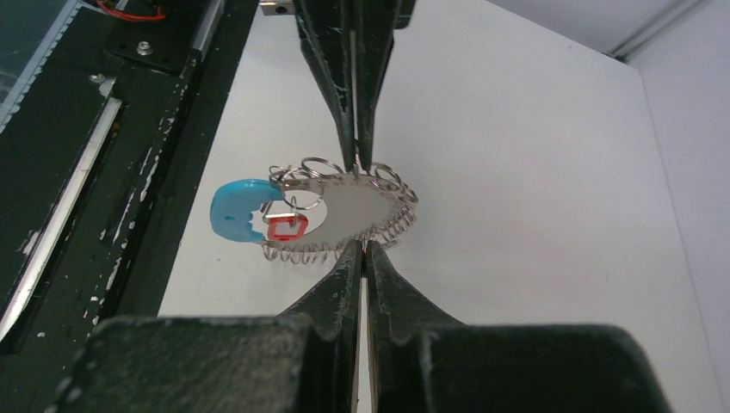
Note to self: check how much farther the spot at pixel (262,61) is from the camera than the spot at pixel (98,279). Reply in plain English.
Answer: Close to 127 mm.
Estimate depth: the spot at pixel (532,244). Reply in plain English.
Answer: 471 mm, roughly.
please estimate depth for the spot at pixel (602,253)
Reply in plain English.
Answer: Its depth is about 505 mm.
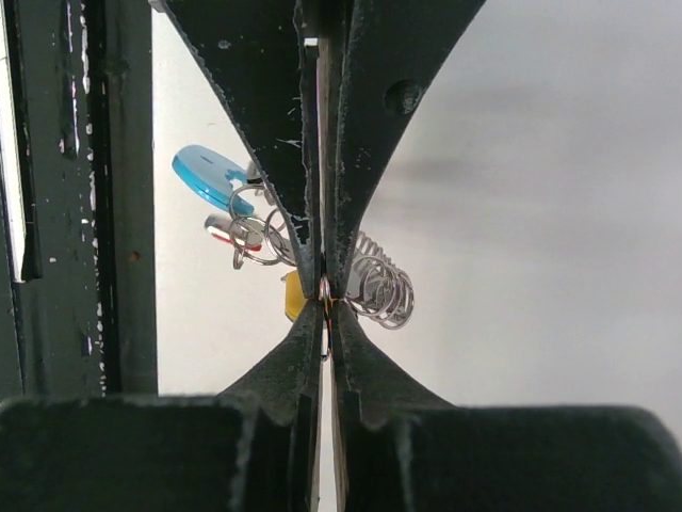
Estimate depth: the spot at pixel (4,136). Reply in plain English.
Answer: 301 mm, roughly.
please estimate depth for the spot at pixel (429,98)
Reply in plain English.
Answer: Its depth is about 336 mm.
